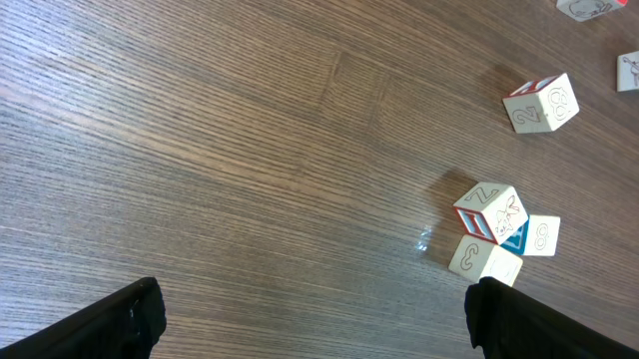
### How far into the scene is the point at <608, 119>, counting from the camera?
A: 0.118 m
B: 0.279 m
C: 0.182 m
B

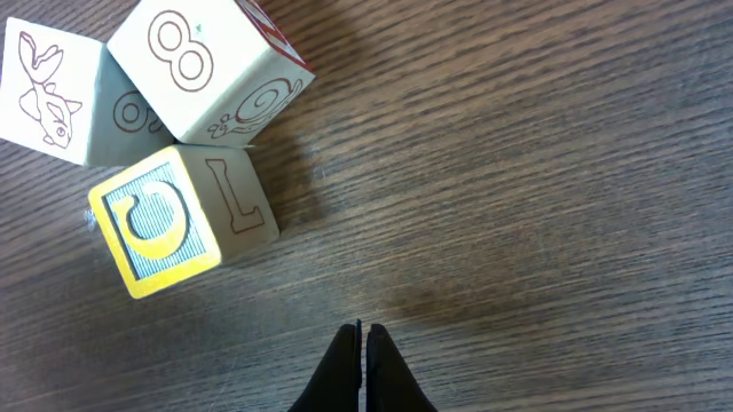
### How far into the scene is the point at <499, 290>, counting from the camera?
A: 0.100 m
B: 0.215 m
A

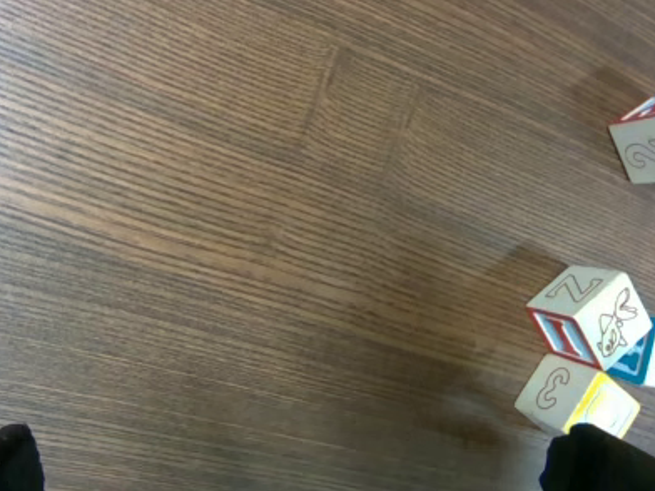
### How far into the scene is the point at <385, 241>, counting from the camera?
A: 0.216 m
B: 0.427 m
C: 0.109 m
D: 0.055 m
A

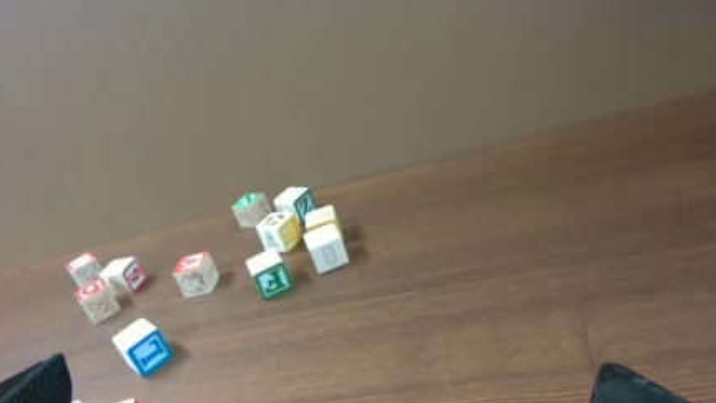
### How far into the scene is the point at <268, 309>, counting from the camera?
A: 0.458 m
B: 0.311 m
A

